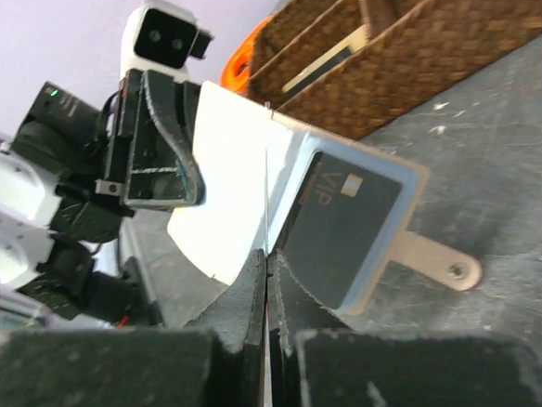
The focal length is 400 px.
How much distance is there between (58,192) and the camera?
0.37m

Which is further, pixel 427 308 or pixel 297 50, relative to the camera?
pixel 297 50

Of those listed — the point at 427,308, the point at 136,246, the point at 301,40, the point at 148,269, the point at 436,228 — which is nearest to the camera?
the point at 427,308

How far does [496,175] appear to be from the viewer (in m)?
0.27

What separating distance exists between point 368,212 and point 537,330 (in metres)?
0.11

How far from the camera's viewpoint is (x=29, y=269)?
17.64 inches

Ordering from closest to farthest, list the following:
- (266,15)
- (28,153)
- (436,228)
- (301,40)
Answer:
(436,228) < (28,153) < (301,40) < (266,15)

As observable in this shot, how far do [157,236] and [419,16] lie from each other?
48.9 cm

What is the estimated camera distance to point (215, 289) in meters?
0.45

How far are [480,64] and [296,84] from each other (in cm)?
18.5

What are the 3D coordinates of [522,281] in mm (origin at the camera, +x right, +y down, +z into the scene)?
(141, 44, 222)

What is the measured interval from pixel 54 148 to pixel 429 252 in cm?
30.9

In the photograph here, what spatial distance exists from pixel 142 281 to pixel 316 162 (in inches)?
18.47

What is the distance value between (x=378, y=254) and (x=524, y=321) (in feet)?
0.31

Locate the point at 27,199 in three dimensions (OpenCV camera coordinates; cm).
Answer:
(-22.4, -0.4, 36.6)

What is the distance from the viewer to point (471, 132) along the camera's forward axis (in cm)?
29.4

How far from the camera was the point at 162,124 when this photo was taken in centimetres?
27.2

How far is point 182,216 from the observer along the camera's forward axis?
25.0cm

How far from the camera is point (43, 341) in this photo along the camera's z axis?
3.3 centimetres

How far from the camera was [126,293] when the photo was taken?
0.55 meters

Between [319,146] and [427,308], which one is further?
[427,308]

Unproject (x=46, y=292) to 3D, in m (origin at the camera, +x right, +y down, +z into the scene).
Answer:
(-0.264, 0.104, 0.467)

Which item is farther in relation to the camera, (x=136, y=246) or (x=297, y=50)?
(x=136, y=246)
